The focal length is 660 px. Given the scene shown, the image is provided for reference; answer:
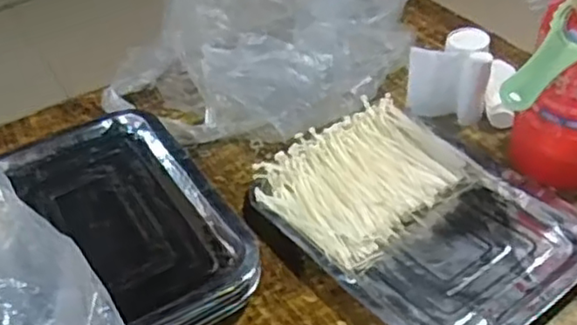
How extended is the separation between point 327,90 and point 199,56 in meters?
0.157

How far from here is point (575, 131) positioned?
21.23 inches

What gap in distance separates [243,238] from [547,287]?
0.727 ft

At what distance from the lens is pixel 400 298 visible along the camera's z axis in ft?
1.635

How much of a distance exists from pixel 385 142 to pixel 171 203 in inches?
7.90

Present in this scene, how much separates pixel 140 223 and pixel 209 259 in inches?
3.61

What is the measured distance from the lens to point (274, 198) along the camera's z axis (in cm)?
56.8

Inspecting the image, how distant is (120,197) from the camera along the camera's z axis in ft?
1.885

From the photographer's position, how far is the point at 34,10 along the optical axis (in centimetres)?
233.9

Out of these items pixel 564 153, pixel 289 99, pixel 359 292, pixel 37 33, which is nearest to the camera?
pixel 359 292

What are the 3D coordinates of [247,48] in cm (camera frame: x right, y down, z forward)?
(-3.9, -10.7, 62.4)

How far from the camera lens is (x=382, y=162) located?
59.1cm

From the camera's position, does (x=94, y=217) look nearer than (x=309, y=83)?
Yes

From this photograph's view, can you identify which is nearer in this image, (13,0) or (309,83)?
(309,83)

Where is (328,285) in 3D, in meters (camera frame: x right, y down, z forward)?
(0.031, 0.096, 0.518)

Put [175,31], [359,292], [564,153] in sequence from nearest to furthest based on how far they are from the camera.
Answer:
[359,292]
[564,153]
[175,31]

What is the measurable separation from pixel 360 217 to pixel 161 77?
29.3cm

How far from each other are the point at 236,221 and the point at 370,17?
269 mm

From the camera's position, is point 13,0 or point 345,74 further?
point 13,0

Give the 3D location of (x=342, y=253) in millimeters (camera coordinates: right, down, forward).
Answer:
(42, 72, 525)

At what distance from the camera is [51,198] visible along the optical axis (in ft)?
1.849

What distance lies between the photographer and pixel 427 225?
549 millimetres

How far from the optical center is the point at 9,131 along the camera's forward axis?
2.238 feet
